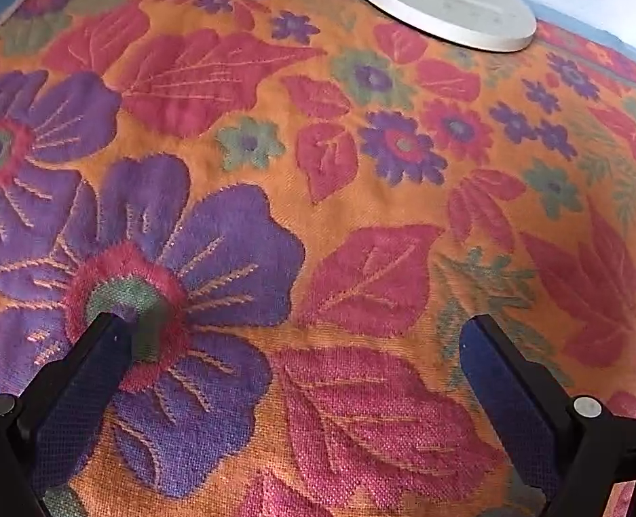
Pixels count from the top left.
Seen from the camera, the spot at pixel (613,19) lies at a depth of 34.6 cm.
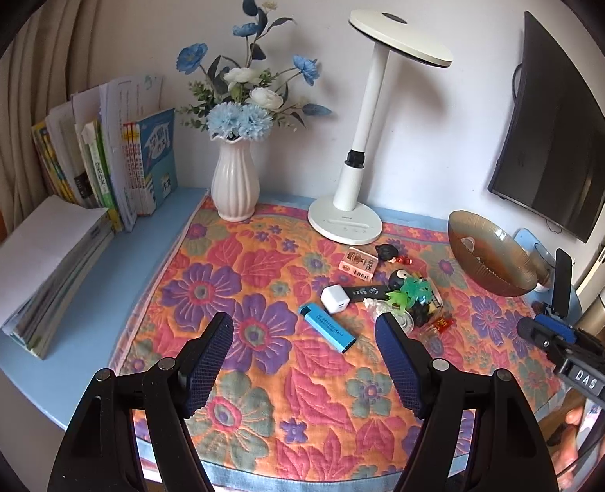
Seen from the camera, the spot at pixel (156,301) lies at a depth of 26.9 cm.
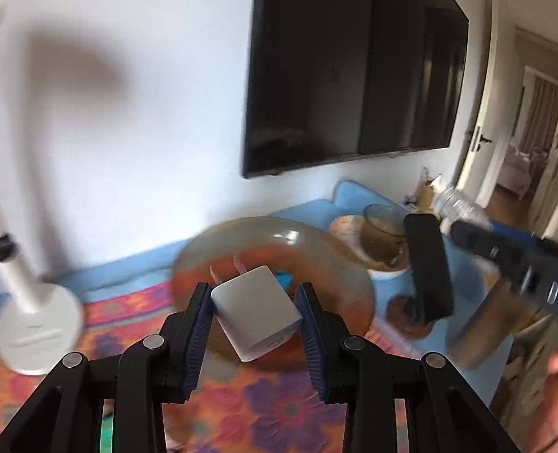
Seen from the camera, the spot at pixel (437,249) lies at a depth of 37.6 cm.
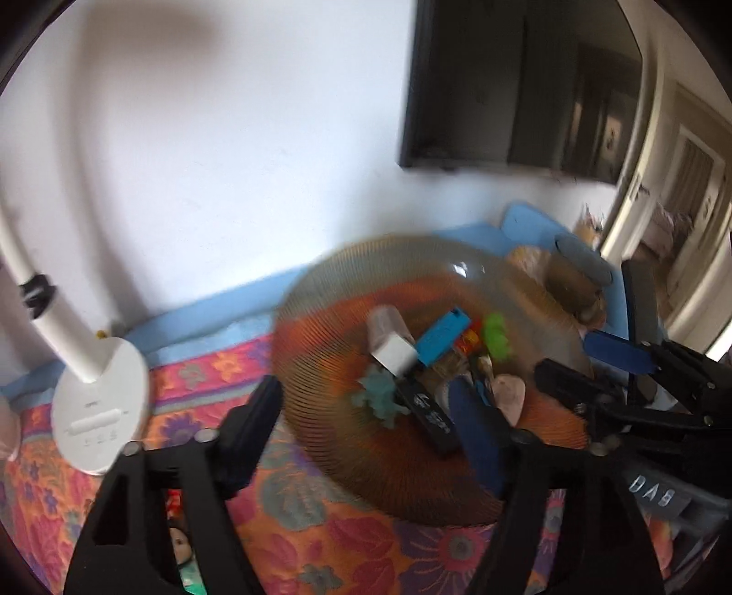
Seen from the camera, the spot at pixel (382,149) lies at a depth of 30.0 cm.
